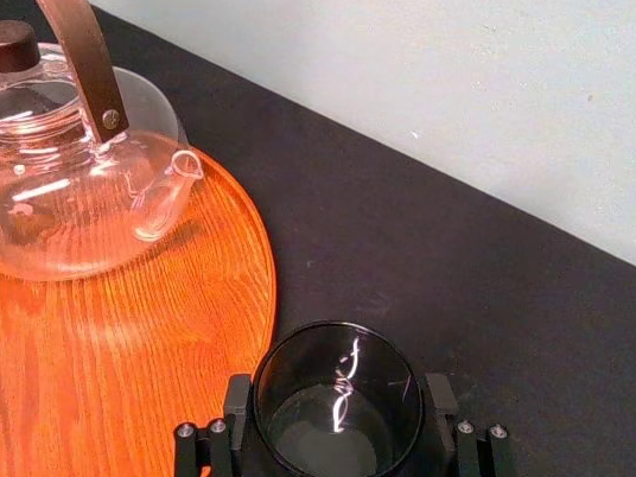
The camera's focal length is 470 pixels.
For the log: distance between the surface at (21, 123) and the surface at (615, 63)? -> That's roughly 30.9 cm.
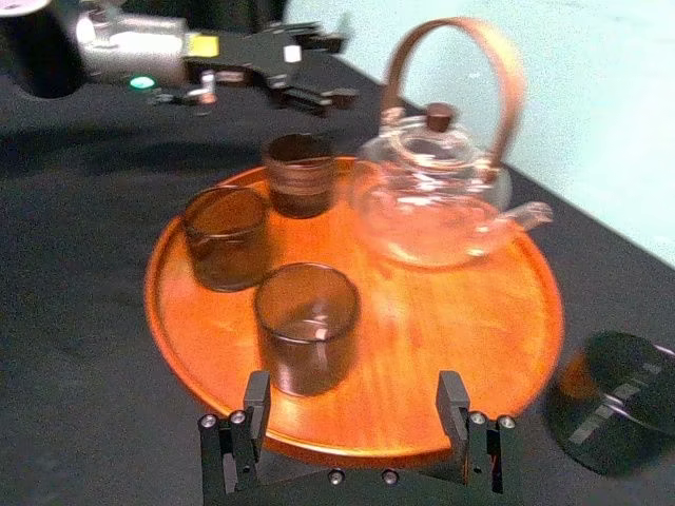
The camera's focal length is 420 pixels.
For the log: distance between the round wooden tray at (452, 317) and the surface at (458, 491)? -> That's roughly 21.5 cm.
